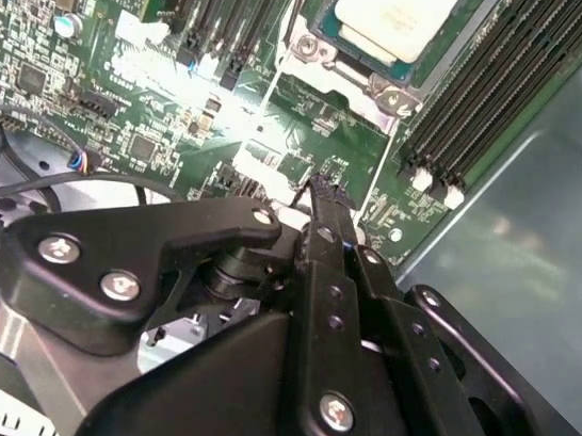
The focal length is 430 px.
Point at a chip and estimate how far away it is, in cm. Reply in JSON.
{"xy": [32, 78], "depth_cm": 20.0}
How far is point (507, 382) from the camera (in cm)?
9.7
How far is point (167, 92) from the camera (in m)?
0.203
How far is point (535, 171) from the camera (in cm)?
19.4
